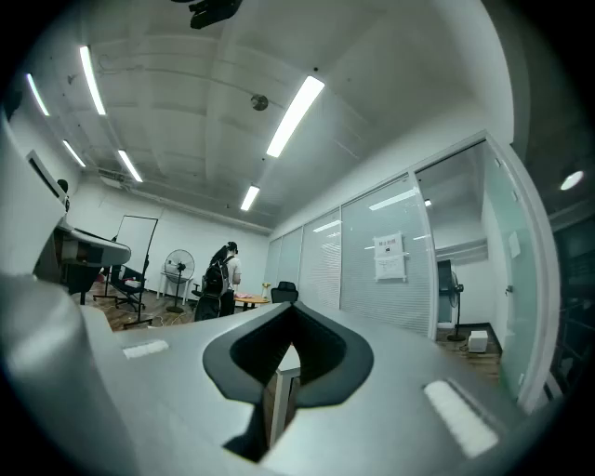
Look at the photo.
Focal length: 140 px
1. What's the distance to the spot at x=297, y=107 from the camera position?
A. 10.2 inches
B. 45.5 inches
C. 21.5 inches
B
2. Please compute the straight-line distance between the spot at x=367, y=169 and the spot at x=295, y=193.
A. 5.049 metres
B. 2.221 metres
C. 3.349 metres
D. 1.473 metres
B
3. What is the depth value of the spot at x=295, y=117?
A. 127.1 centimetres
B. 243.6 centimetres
A
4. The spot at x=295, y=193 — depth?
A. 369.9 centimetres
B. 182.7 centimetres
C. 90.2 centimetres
A
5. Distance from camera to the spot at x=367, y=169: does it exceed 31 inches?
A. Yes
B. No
A
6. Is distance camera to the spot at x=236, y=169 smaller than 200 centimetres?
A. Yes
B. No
B
